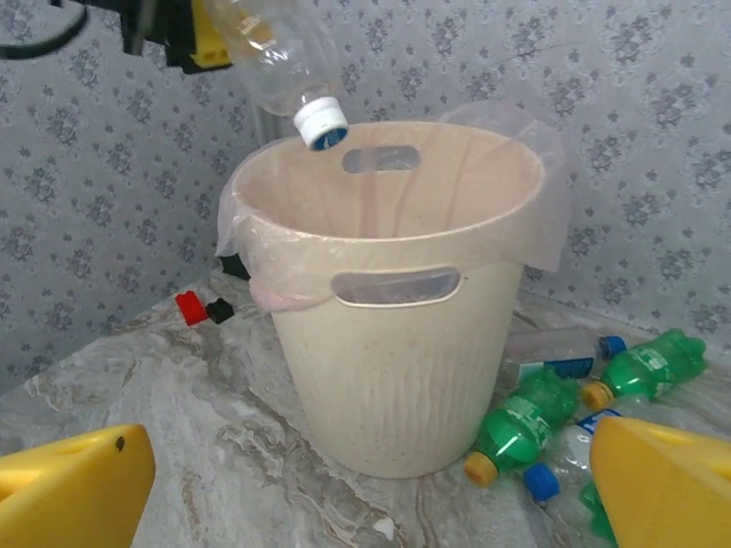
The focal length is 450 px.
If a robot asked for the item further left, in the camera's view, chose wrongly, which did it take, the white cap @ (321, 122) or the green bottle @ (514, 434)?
The green bottle.
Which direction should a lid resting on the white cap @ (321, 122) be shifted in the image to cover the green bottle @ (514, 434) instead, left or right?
Right.
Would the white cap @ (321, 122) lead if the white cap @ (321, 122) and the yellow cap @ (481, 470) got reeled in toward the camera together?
Yes.
